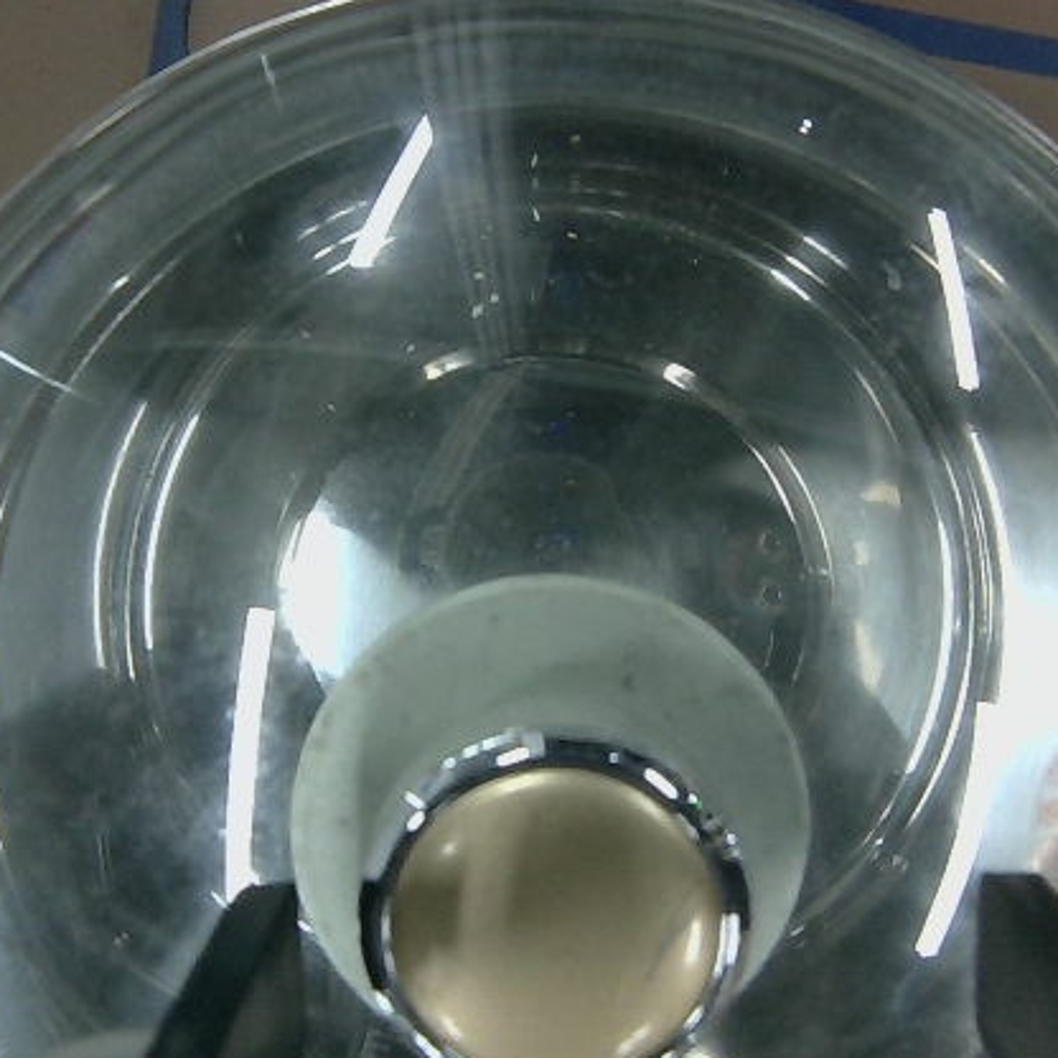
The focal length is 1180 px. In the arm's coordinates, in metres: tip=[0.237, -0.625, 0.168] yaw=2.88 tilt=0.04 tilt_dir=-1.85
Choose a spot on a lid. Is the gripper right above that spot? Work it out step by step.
Lid: at (428, 192)
Where the gripper would land: (633, 917)
Offset right in the image ≈ -0.029 m
Offset up in the image ≈ 0.106 m
Image right, in the arm's axes = (cos(yaw), sin(yaw)) = (cos(2.88), sin(2.88)) = (-0.966, 0.259)
Image up, in the arm's axes = (-sin(yaw), cos(yaw)) = (-0.259, -0.966)
Move = offset right × image right + offset up × image up = -0.029 × (-0.966, 0.259) + 0.106 × (-0.259, -0.966) = (0.001, -0.110) m
Target = tip + move = (0.237, -0.625) + (0.001, -0.110) = (0.238, -0.735) m
Length of the move = √(0.001² + (-0.110)²) = 0.110 m
Lined up (within 0.02 m)? 0.110 ≥ 0.02, so no
